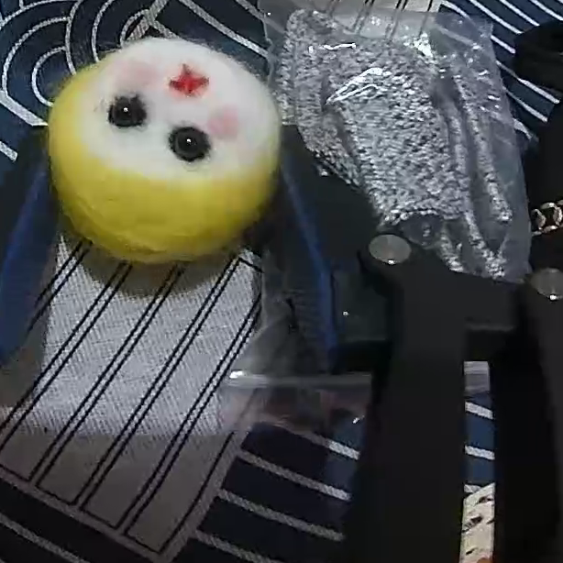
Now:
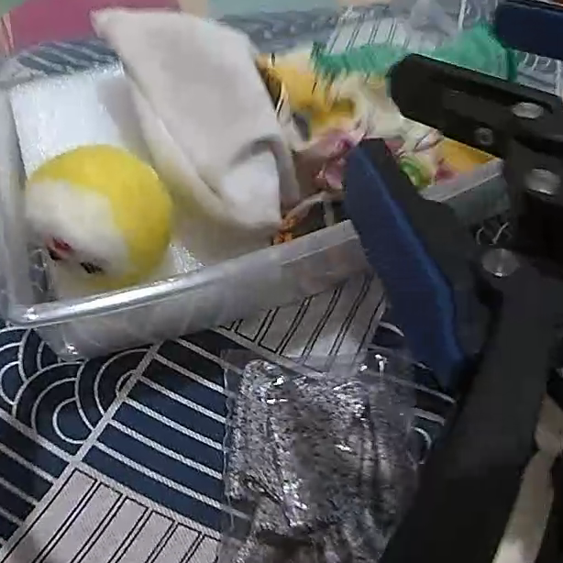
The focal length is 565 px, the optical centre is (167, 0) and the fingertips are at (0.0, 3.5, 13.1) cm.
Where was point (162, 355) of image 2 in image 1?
out of view
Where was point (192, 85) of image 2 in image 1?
out of view
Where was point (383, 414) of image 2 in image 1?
[471, 87]
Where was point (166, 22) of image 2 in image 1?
out of view
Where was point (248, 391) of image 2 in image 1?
[296, 46]
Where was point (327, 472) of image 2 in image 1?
[415, 142]
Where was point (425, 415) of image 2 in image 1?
[522, 105]
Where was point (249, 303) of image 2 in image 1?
out of view
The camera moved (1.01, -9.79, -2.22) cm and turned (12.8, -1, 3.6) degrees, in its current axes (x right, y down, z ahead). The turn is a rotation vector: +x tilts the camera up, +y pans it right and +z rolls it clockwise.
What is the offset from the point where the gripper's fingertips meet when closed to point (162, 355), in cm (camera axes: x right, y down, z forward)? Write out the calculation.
In image 1: out of view, so can't triangulate
Estimated depth ≈ 17.9 cm
Right of the camera ≈ -0.2 cm
Down from the camera ≈ 13.1 cm
From the fingertips = (right, down, depth) - fingertips = (-0.2, 13.1, 17.9) - (0.0, 3.5, 13.1) = (-0.2, 9.6, 4.8) cm
Between the fingers? no
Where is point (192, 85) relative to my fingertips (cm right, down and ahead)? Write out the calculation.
In image 1: out of view, so can't triangulate
Estimated depth ≈ 18.4 cm
Right of the camera = (x - centre x) · depth / focal length = (192 - 167) · 18.4 / 565 = 0.8 cm
Down from the camera = (y - centre y) · depth / focal length = (85 - 0) · 18.4 / 565 = 2.8 cm
From the fingertips = (right, down, depth) - fingertips = (0.8, 2.8, 18.4) - (0.0, 3.5, 13.1) = (0.8, -0.7, 5.3) cm
Between the fingers? no
